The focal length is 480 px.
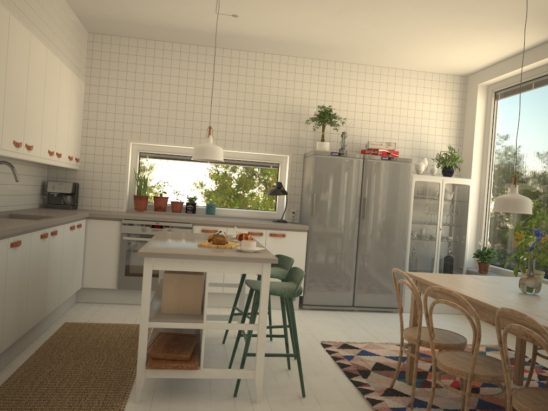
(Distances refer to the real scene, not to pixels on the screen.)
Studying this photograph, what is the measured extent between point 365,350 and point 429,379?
66 cm

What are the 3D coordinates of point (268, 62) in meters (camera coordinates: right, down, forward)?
(-0.06, -1.69, 5.64)

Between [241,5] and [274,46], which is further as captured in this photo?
[274,46]

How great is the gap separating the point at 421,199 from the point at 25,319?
13.6 ft

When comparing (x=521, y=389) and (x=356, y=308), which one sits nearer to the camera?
(x=521, y=389)

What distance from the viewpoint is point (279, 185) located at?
5495 mm

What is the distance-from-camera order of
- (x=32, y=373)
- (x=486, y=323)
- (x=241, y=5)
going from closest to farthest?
(x=32, y=373), (x=241, y=5), (x=486, y=323)

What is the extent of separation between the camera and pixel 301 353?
3.81 meters

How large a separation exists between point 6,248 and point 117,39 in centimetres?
329

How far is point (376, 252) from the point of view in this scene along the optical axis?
17.6 feet

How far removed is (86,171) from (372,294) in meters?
3.48

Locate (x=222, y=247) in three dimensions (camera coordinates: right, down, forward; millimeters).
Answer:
(-332, 268, 3088)

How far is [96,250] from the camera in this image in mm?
4869

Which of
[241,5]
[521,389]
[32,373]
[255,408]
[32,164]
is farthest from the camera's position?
[32,164]

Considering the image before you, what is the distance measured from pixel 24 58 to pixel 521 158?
484cm

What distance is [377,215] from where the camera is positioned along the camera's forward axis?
5.36 metres

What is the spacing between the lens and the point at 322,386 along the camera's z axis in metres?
3.16

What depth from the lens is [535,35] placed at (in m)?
4.49

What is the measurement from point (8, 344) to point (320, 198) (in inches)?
129

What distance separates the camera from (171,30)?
5.07 m

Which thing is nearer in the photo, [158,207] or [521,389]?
[521,389]

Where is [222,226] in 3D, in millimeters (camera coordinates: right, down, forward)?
(-546, 217, 5068)

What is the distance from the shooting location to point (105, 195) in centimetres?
540
